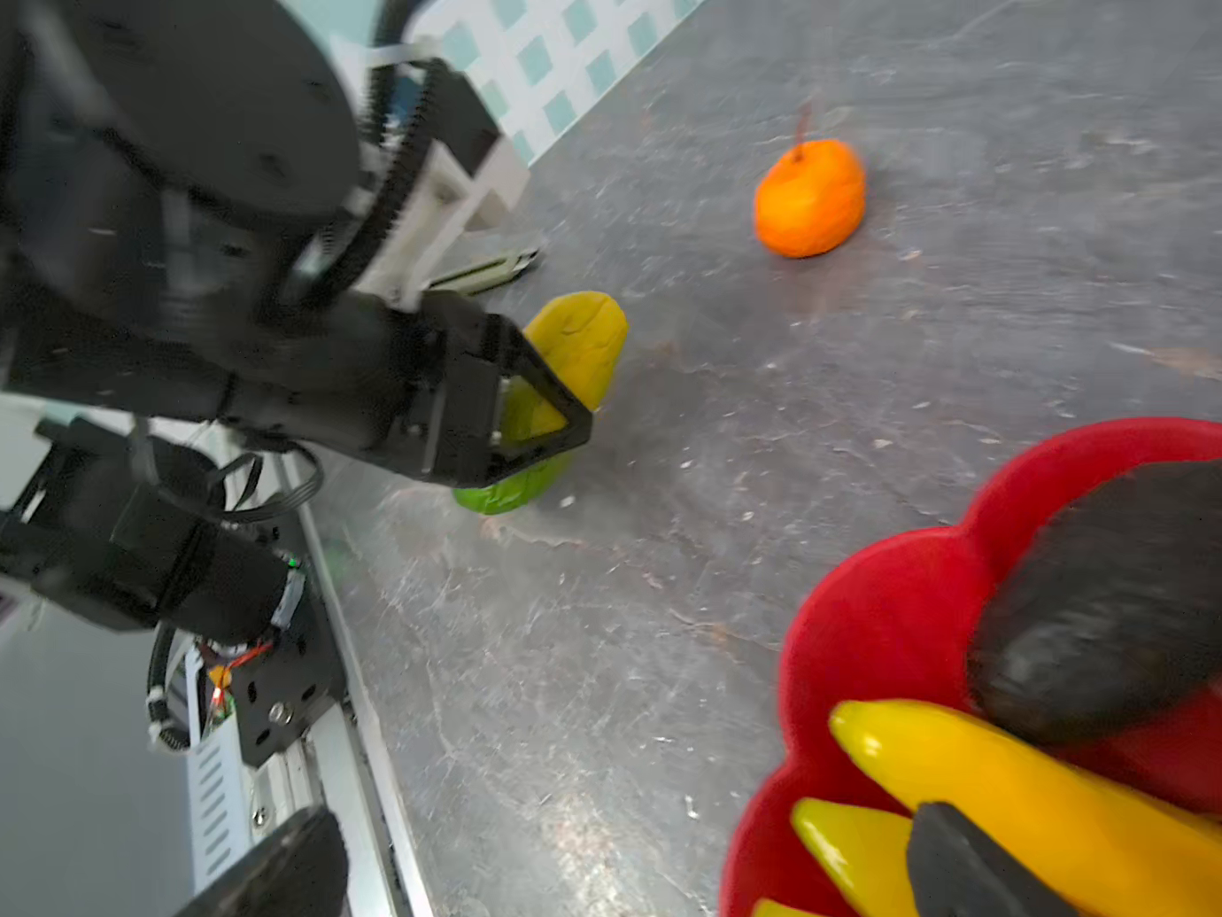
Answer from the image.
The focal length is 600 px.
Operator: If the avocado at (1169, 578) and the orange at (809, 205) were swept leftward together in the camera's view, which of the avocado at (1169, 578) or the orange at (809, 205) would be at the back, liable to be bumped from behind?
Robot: The avocado
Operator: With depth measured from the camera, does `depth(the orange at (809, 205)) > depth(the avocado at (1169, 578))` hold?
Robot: Yes
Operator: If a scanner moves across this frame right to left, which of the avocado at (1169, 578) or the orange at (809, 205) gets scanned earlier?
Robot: The avocado
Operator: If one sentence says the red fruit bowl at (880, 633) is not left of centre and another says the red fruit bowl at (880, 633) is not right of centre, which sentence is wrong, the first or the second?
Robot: The second
